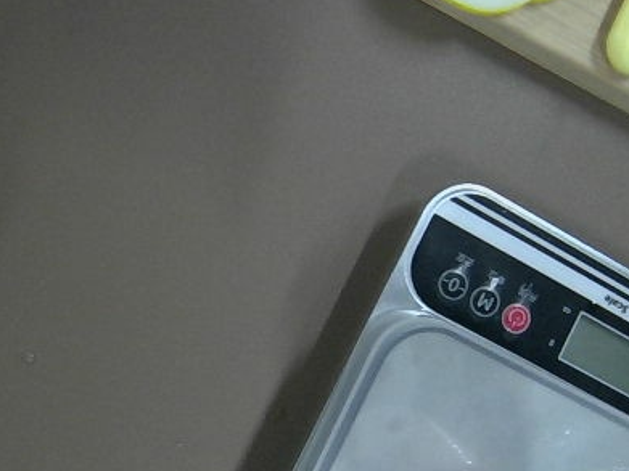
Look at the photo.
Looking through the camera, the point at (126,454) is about twenty-eight centimetres away.
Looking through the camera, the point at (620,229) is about thirty-three centimetres away.
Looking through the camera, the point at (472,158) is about thirty-two centimetres away.
